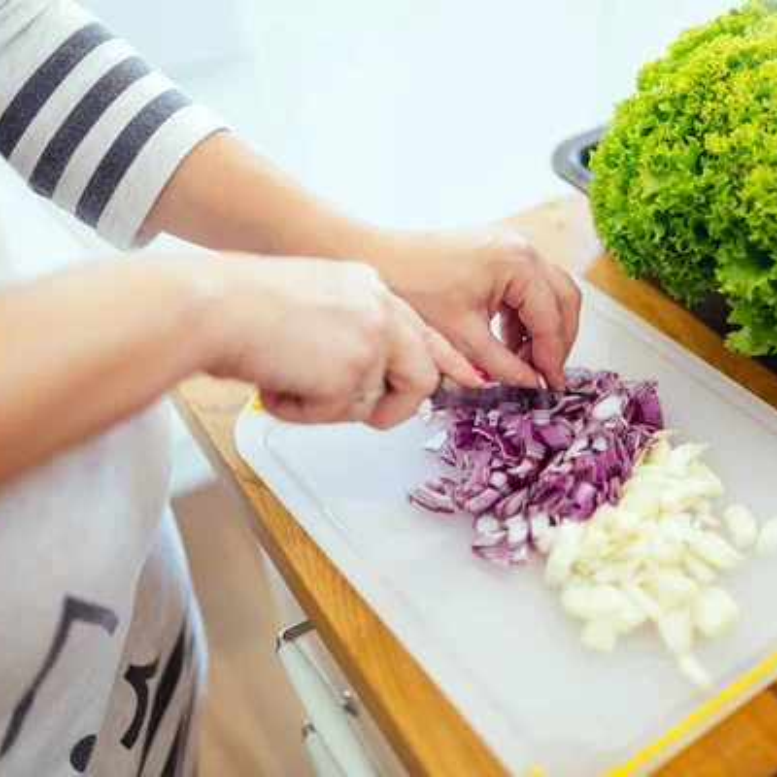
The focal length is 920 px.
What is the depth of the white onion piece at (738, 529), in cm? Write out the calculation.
Endpoints: (731, 505), (749, 549)
Physical size ≈ 3.5 cm
Size in pixels = √((749 - 731)² + (549 - 505)²) = 48 px
Depth = focal length · physical size / size in pixels = 920 · 3.5 / 48 = 67.1 cm
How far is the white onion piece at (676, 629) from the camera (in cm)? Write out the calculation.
Endpoints: (675, 609), (675, 655)
Physical size ≈ 3.1 cm
Size in pixels = 655 - 609 = 46 px
Depth = focal length · physical size / size in pixels = 920 · 3.1 / 46 = 62.0 cm
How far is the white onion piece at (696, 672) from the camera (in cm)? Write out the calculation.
Endpoints: (678, 655), (711, 689)
Physical size ≈ 3.1 cm
Size in pixels = √((711 - 678)² + (689 - 655)²) = 47 px
Depth = focal length · physical size / size in pixels = 920 · 3.1 / 47 = 60.7 cm
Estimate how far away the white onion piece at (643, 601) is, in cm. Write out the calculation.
Endpoints: (624, 584), (658, 618)
Physical size ≈ 3.4 cm
Size in pixels = √((658 - 624)² + (618 - 584)²) = 48 px
Depth = focal length · physical size / size in pixels = 920 · 3.4 / 48 = 65.2 cm
